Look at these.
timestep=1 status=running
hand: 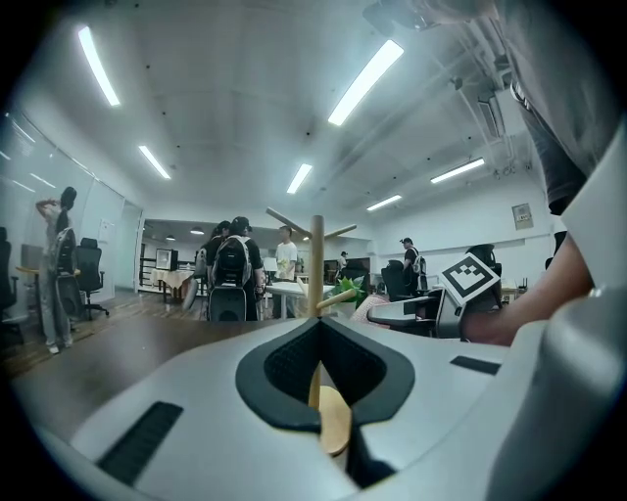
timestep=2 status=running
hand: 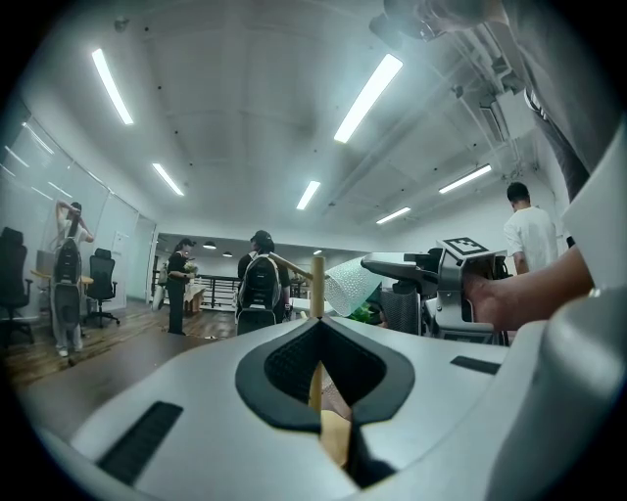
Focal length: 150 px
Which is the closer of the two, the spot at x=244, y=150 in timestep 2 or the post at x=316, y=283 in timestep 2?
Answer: the post at x=316, y=283 in timestep 2
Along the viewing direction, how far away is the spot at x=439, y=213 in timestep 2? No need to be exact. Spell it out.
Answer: three hundred eighty-three centimetres
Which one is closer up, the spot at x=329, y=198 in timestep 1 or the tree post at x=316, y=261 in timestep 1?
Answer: the tree post at x=316, y=261 in timestep 1
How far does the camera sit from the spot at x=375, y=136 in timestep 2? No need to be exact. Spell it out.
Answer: two hundred twenty-seven centimetres
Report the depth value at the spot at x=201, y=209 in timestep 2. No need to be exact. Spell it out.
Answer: three hundred seventy-three centimetres
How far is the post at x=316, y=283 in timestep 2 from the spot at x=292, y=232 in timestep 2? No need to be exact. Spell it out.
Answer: four hundred sixty-seven centimetres
